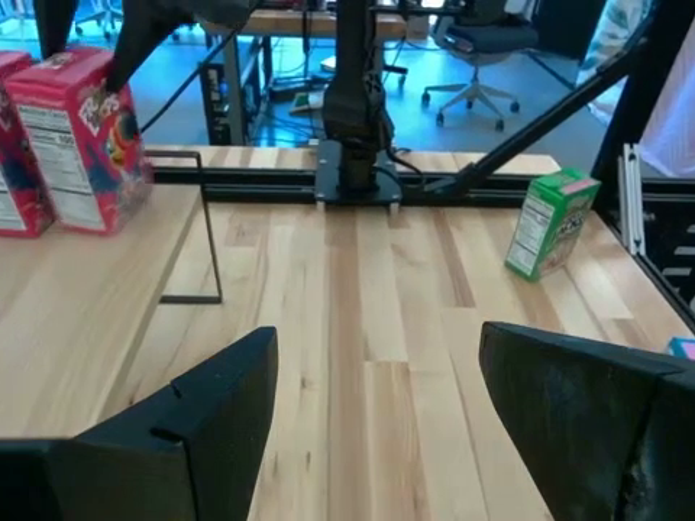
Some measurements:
For the surface at x=210, y=81 versus the surface at x=90, y=301, closer to the camera is the surface at x=90, y=301.
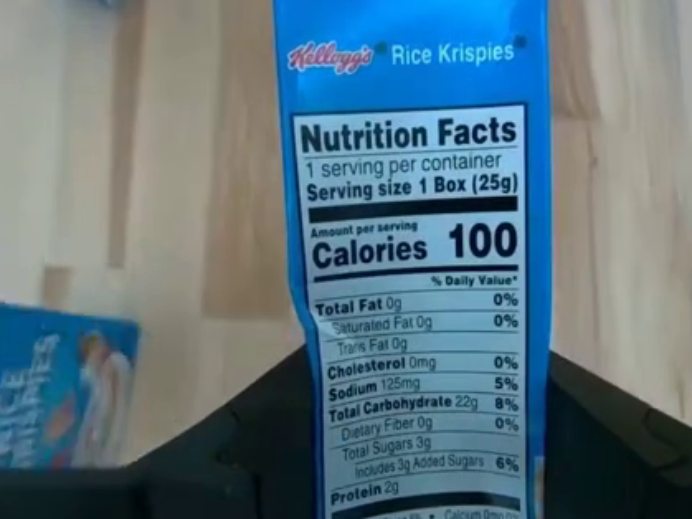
For the surface at x=587, y=306 versus the surface at x=274, y=395, closer to the camera is the surface at x=274, y=395.
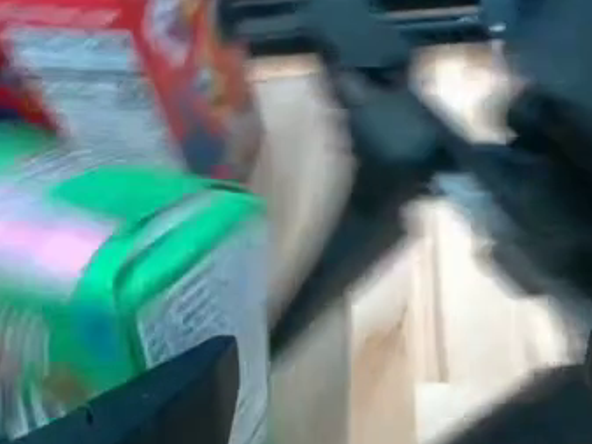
For the surface at x=571, y=237 versus the surface at x=394, y=35, closer to the camera is the surface at x=571, y=237.
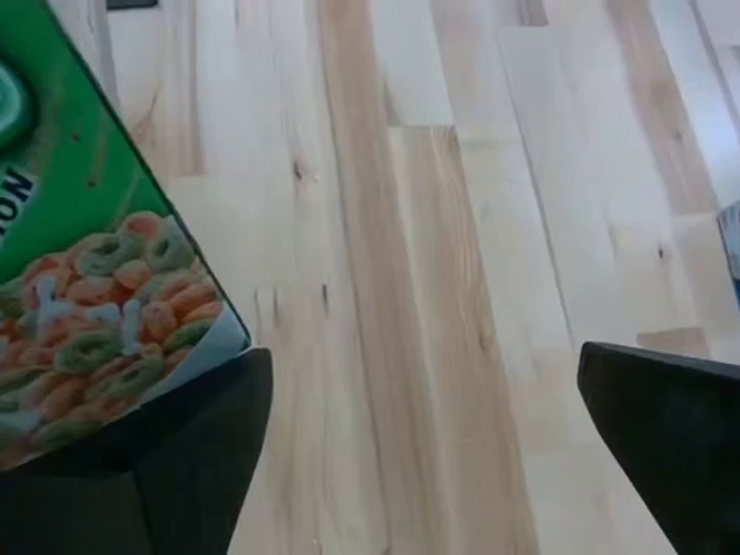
For the surface at x=191, y=398 versus the surface at x=326, y=322, closer to the camera is the surface at x=191, y=398.
